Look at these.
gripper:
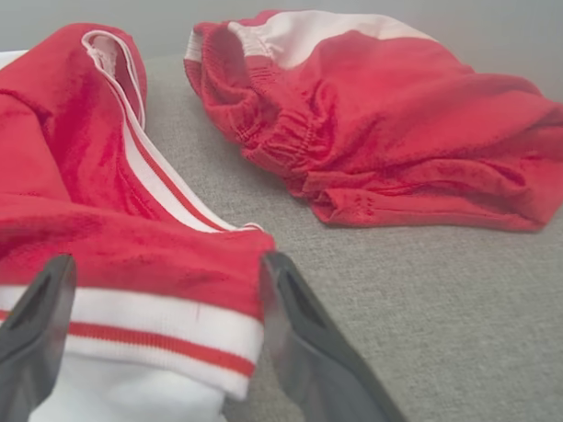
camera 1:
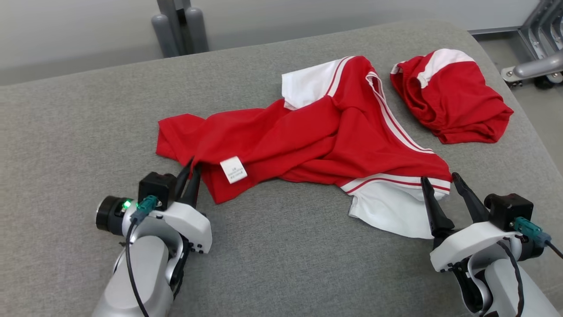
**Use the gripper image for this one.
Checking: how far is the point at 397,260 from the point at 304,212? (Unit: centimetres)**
4.2 cm or so.

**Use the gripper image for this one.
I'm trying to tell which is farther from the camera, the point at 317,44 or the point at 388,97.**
Looks like the point at 317,44.

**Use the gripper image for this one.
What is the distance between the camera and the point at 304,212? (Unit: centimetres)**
Roughly 21.1 cm from the viewpoint.

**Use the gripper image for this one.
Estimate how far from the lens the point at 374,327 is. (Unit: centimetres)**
17.2 cm from the camera.

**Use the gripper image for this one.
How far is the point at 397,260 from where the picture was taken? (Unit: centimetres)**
About 19.8 cm from the camera.

